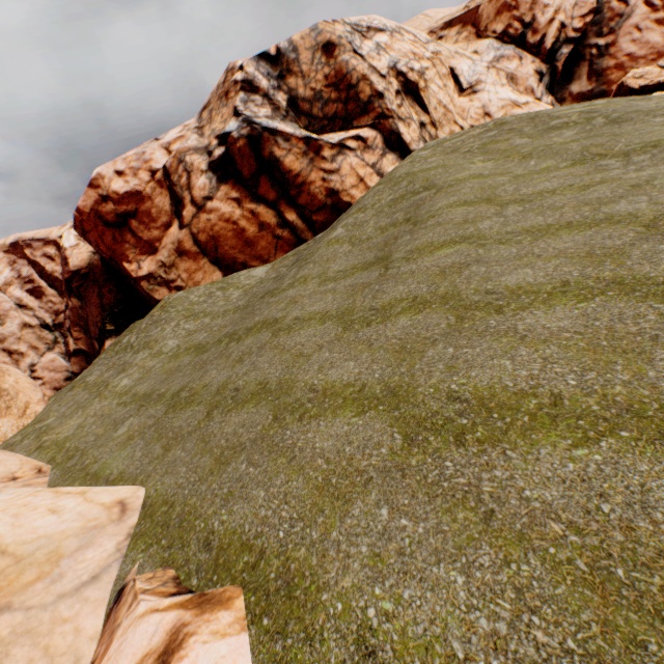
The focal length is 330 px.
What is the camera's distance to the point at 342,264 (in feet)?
44.4

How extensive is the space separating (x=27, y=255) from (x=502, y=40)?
199ft

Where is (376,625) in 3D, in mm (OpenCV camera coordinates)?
(404, 2685, 3041)

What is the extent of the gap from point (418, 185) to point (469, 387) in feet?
46.9

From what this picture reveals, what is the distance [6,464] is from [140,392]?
4.73m

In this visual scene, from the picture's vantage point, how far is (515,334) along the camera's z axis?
5547 mm

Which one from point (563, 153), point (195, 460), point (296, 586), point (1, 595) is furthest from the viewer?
point (563, 153)

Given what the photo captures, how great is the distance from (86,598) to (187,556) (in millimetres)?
1821

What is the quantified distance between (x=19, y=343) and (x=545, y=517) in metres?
60.8

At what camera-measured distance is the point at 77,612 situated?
4.96 meters

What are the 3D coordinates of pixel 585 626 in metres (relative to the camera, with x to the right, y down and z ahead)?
(1.90, 2.20, 2.48)

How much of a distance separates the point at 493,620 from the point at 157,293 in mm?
26774

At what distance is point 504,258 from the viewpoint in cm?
793

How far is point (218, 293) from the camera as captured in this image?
73.6ft

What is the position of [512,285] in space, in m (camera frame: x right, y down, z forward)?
(3.71, -0.95, 6.85)

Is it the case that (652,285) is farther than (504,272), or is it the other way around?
(504,272)

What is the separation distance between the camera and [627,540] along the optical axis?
2781mm

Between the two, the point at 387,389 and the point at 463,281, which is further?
the point at 463,281

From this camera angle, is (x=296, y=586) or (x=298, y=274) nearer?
(x=296, y=586)

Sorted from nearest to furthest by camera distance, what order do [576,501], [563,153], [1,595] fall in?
[576,501] → [1,595] → [563,153]

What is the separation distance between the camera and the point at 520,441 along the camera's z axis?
3906 mm

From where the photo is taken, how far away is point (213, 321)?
18.8m

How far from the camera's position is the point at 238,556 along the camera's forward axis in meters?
4.43
